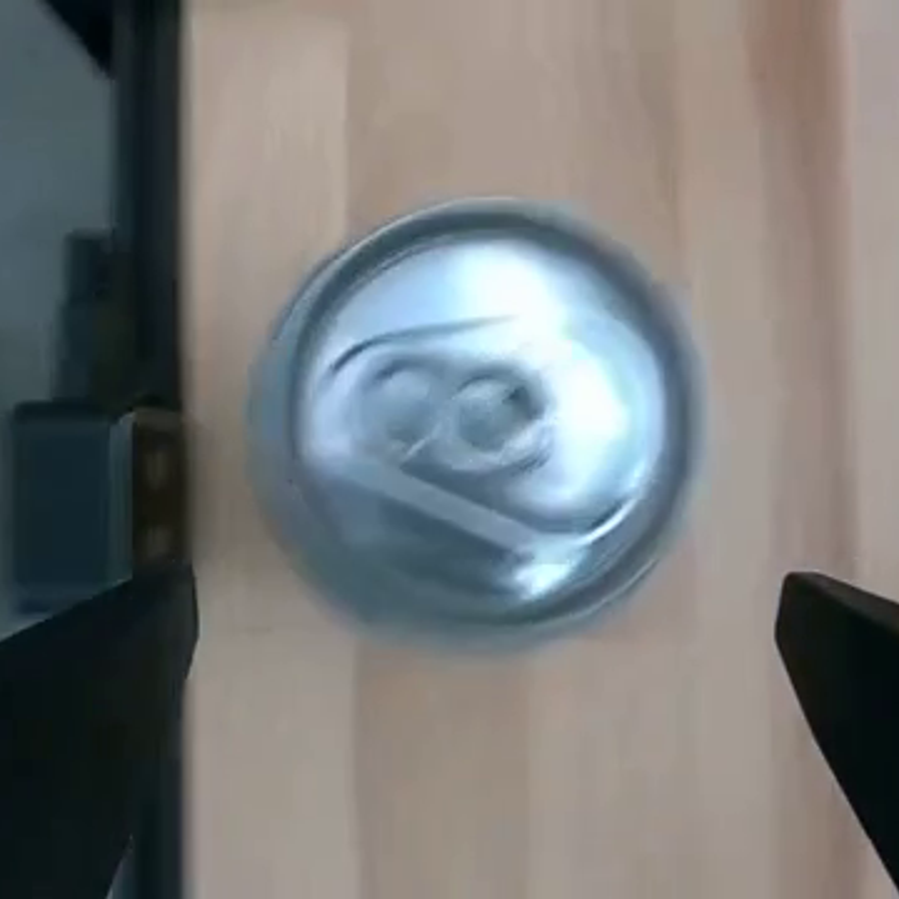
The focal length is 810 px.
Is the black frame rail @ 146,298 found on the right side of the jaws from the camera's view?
No
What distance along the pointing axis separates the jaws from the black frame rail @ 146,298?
Measured along the approach axis, the fingertips are short of the black frame rail @ 146,298 by 11.7 cm.
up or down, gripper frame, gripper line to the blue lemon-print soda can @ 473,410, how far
In the tool frame, the up-or-down offset from the tool line to the blue lemon-print soda can @ 473,410 is 2.5 cm up.
